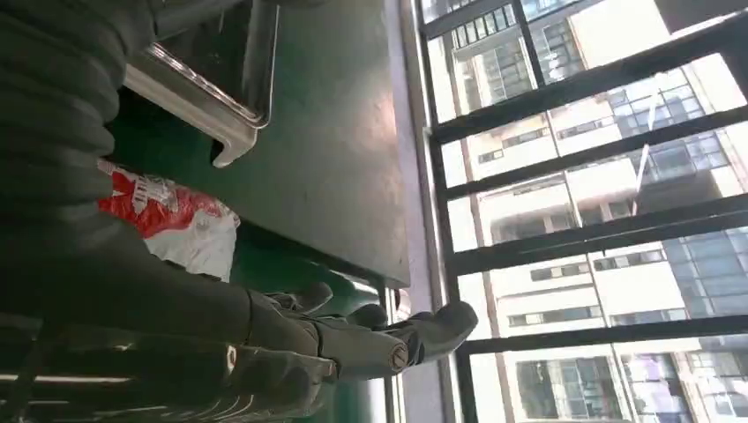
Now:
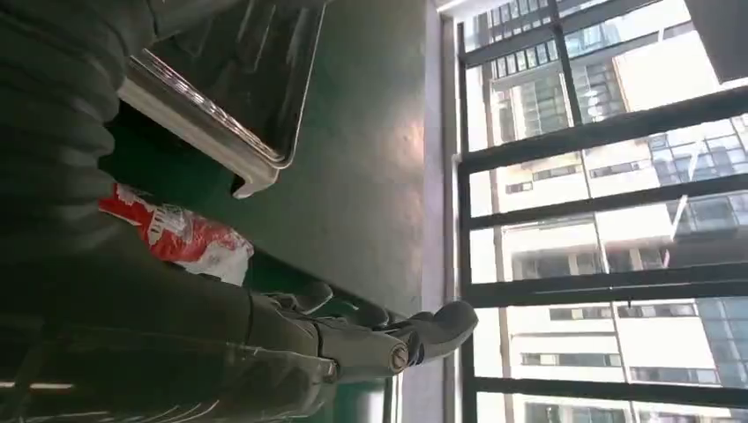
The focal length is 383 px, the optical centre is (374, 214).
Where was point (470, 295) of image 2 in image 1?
[454, 263]
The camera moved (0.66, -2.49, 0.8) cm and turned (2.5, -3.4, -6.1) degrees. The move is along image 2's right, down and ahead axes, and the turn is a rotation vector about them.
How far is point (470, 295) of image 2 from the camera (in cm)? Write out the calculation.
Same point in image 1: (454, 263)
Lens distortion: small
With the camera's turn undone = (454, 263) rotated by (-2.5, 3.4, 6.1) degrees = (472, 291)
Shift in y = 291 - 295 = -4 px, too small to triangulate
Estimated depth: about 282.4 cm
